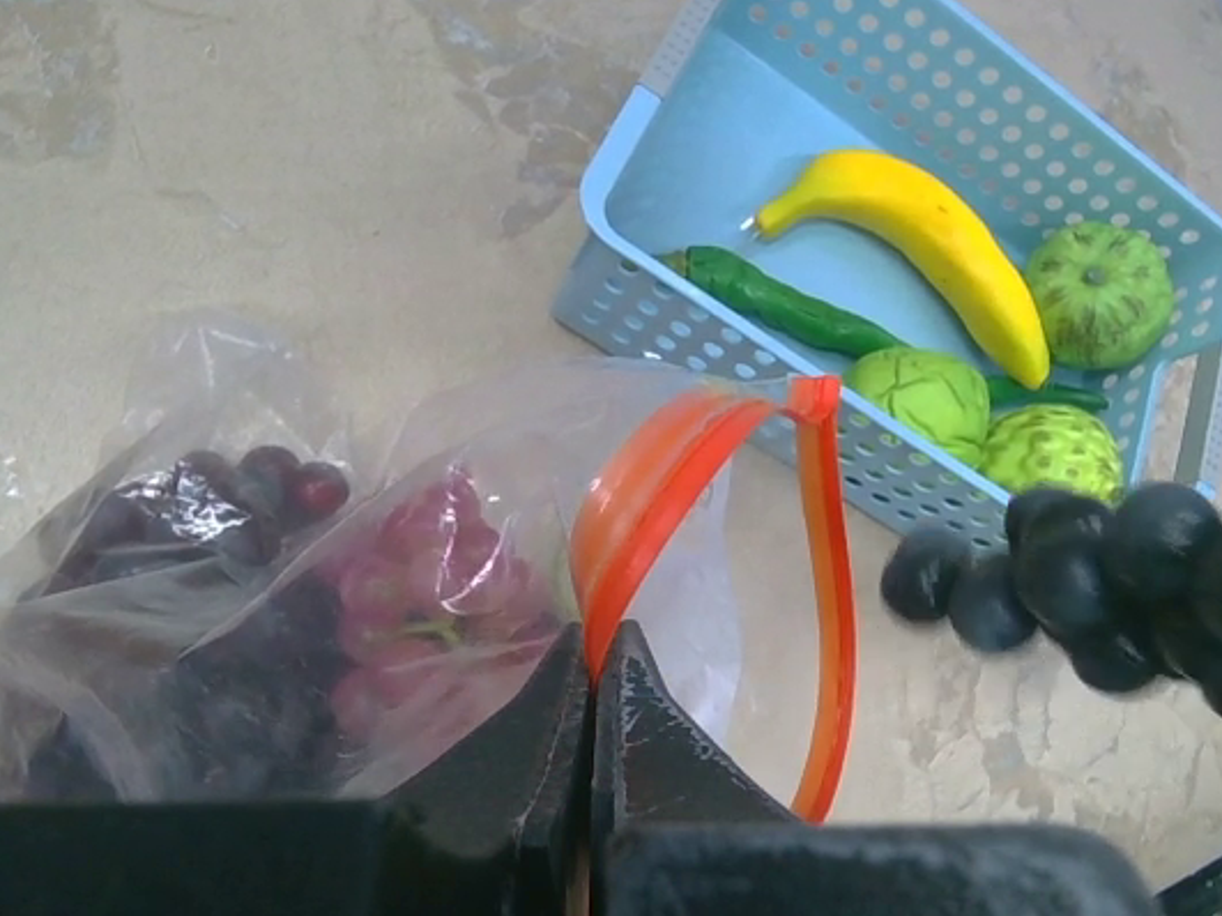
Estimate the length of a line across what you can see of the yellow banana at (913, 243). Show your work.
True size ≈ 13.3 cm
Edges: (799, 177), (1039, 315)
Size in pixels = √((1039 − 799)² + (315 − 177)²) = 277 px
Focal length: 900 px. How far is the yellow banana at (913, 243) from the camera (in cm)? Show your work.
Depth = focal length × true size ÷ size in pixels = 900 × 13.3 ÷ 277 = 43.2 cm
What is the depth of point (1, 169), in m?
0.312
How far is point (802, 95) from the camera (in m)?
0.450
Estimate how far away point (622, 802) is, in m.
0.079
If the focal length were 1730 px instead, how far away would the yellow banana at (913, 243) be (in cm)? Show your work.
Depth = focal length × true size ÷ size in pixels = 1730 × 13.3 ÷ 277 = 83.1 cm
